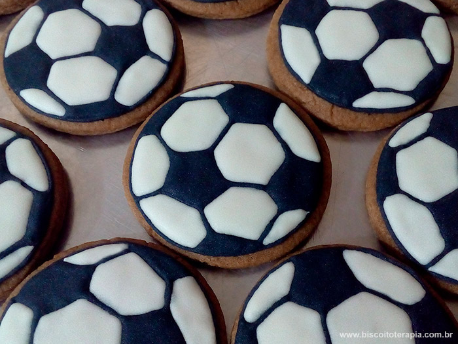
Operator: Determine whether the round cookie at (228,173) is narrower than 17 centimetres.
Robot: yes
Operator: For this image, determine the depth of the round cookie at (228,173). In centimeters, please. A rough figure will do. Don't use digits.
Robot: twenty-three centimetres
